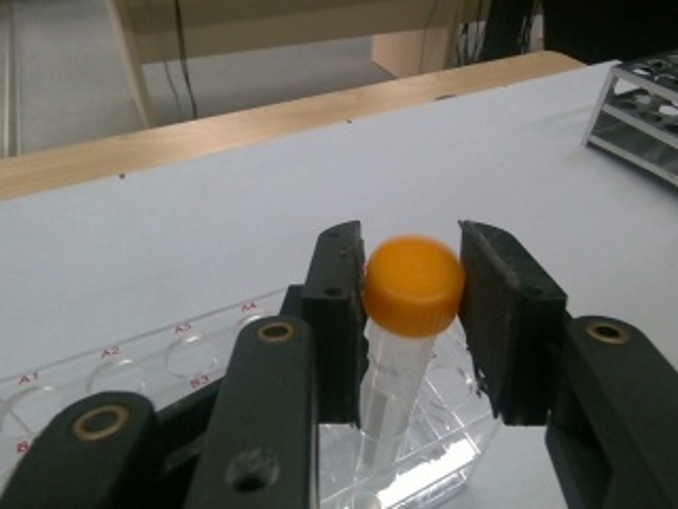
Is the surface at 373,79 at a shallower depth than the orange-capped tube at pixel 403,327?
No.
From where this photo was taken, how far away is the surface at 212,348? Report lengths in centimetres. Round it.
16
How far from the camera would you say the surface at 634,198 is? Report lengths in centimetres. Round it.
35
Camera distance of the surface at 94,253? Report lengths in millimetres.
296
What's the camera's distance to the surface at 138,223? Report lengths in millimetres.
318
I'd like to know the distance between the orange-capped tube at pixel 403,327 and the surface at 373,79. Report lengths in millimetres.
2190
